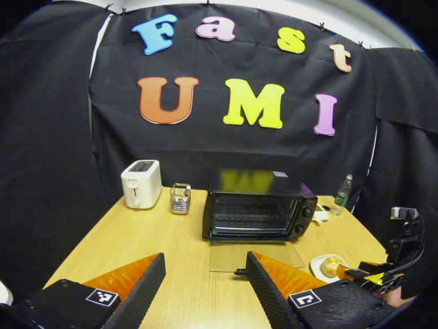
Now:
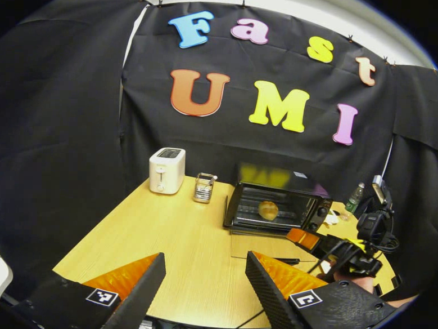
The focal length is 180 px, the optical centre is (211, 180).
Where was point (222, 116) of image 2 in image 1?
[194, 121]
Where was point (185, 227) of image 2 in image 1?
[163, 242]
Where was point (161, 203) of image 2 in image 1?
[139, 218]
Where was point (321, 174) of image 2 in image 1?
[306, 169]
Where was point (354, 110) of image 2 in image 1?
[333, 99]
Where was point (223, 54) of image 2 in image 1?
[190, 56]
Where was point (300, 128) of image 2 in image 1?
[278, 124]
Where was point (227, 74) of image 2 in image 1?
[196, 76]
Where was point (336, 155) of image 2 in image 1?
[319, 148]
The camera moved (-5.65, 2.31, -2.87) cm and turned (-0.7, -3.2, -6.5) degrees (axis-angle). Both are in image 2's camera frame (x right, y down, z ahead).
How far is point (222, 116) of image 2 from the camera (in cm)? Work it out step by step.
In image 1: (194, 121)
Lens distortion: too large to triangulate
Depth by eye: about 90.8 cm
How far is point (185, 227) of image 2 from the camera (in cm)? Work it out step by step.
In image 1: (163, 242)
Lens distortion: too large to triangulate
Depth by eye: about 54.2 cm
